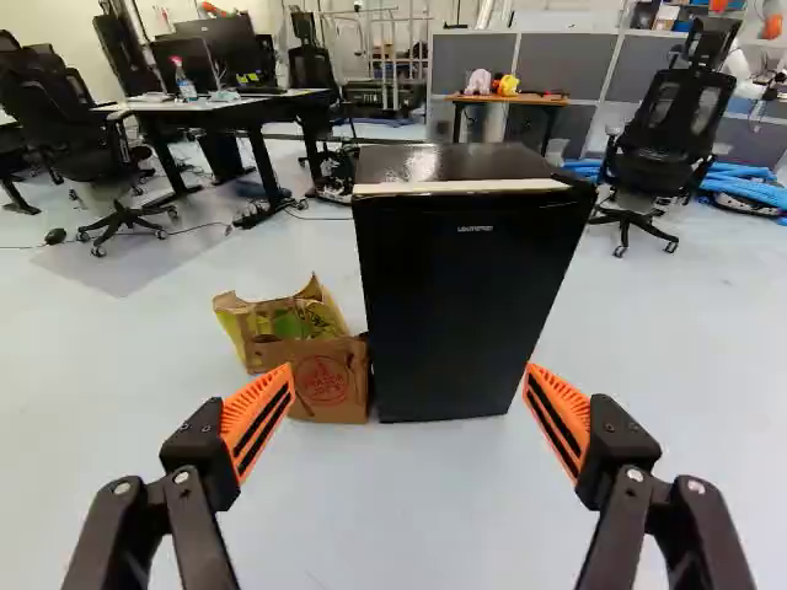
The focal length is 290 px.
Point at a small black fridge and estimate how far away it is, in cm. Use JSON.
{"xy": [474, 295], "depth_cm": 65.5}
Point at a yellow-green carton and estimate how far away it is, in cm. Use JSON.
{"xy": [279, 322], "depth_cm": 112.6}
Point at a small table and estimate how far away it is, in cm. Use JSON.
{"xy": [512, 98], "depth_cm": 244.7}
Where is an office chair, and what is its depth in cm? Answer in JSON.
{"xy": [670, 130], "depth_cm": 147.8}
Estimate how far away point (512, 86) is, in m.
2.537
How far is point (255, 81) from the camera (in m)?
1.934
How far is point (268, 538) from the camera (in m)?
0.749
